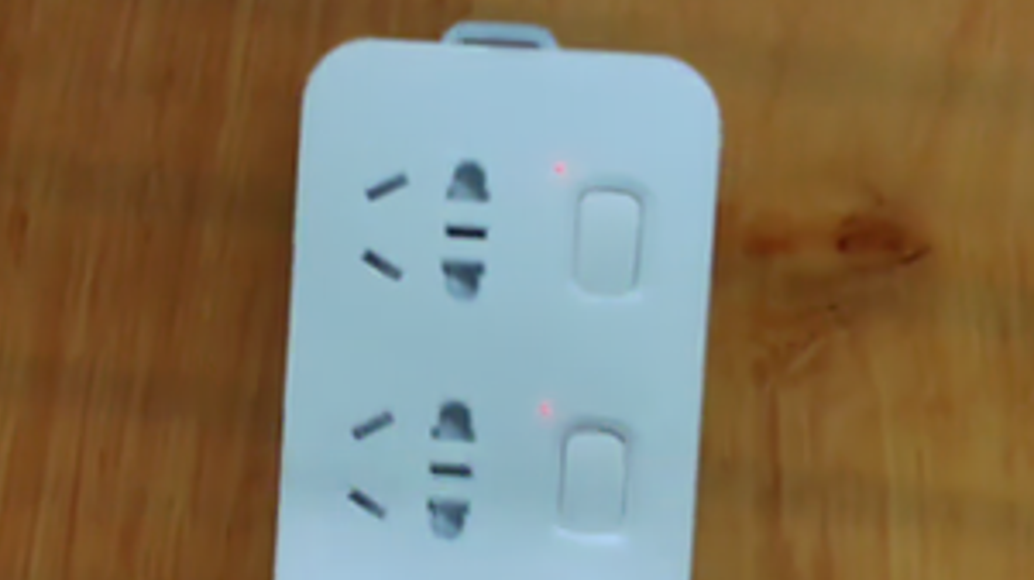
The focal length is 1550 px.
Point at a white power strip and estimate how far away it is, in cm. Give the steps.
Location: (510, 156)
Endpoints: (287, 419), (695, 444)
Size in pixels = √((695 − 287)² + (444 − 419)²) = 409 px
True size ≈ 7.2 cm
Distance = focal length × true size ÷ size in pixels = 1550 × 7.2 ÷ 409 = 27.3 cm
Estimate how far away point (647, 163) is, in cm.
27.1
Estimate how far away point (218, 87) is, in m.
0.300
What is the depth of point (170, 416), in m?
0.302
